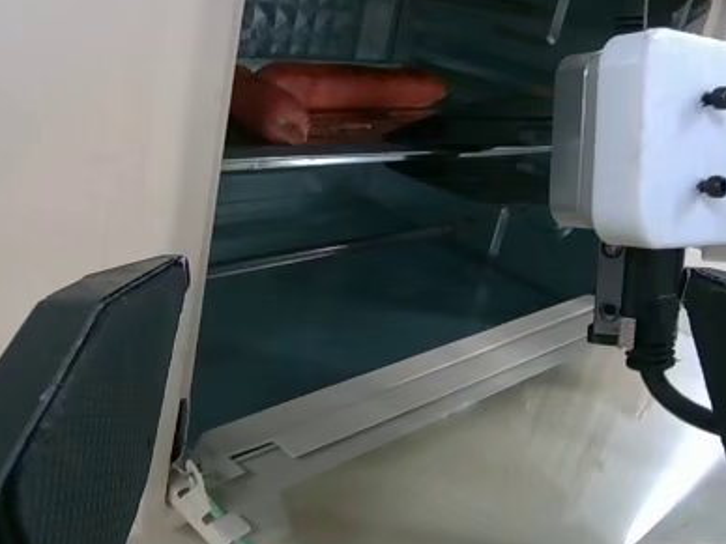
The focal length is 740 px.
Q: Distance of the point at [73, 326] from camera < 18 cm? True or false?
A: true
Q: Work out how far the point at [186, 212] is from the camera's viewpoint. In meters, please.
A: 0.163 m.
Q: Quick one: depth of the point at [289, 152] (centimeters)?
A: Its depth is about 22.9 cm.
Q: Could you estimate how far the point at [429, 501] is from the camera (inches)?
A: Roughly 11.0 in from the viewpoint.
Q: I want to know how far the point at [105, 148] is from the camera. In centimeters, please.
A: It's 16.7 cm away.
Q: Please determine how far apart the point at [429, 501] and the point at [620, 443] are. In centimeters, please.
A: approx 10.7 cm
